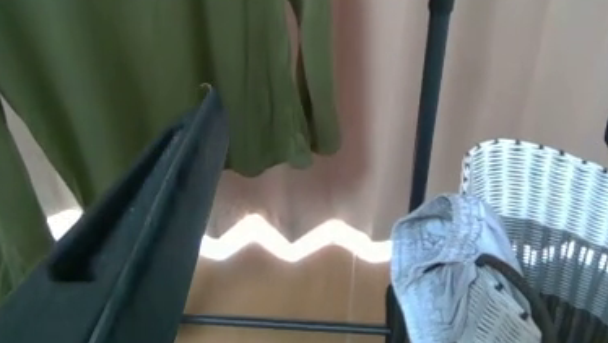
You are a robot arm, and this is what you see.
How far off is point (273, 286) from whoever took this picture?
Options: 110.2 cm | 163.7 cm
110.2 cm
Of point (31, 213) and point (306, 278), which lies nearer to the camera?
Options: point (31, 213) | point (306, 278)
point (31, 213)
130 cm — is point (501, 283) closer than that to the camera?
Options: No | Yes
Yes
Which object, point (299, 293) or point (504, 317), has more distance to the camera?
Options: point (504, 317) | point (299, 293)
point (299, 293)
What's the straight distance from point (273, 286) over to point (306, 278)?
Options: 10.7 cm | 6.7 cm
6.7 cm
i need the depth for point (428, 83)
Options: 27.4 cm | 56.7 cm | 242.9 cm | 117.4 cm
56.7 cm
